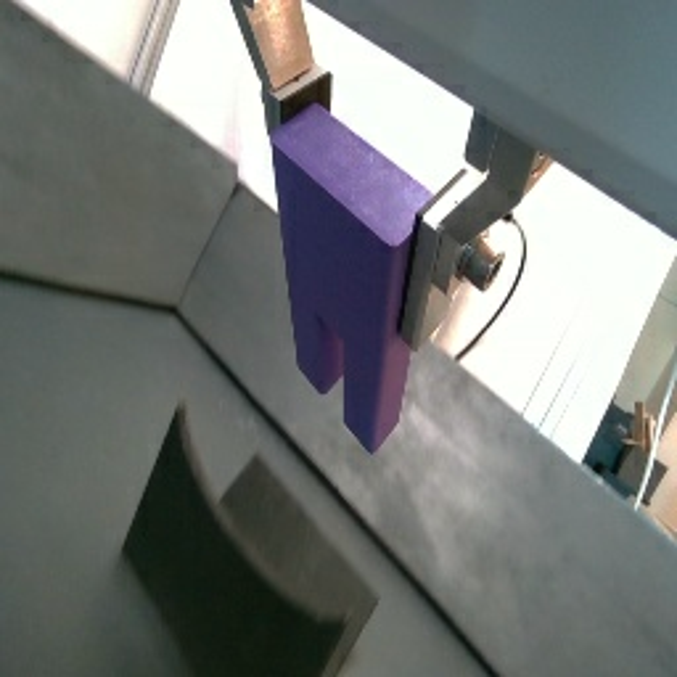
Q: What distance is the point at 490,651 from the camera at? In cm, please. A rough figure will do.
A: 36 cm.
Q: How far is the point at 345,207 from me, looking through this camera? In cm, please. A rough figure will do.
A: 12 cm.
Q: What's the depth of the point at 429,355 in this frame? In cm, please. A rough figure will do.
A: 51 cm.
Q: How much further away from here is the point at 591,405 than the point at 289,149? In cm, please. A rough figure will do.
A: 40 cm.
Q: Does the point at 141,609 fall at a range of less than 30 cm from the camera? Return a boolean.
A: True
Q: If I'm looking through this camera, how far away is the point at 197,503? In cm, please. A rough figure will do.
A: 21 cm.
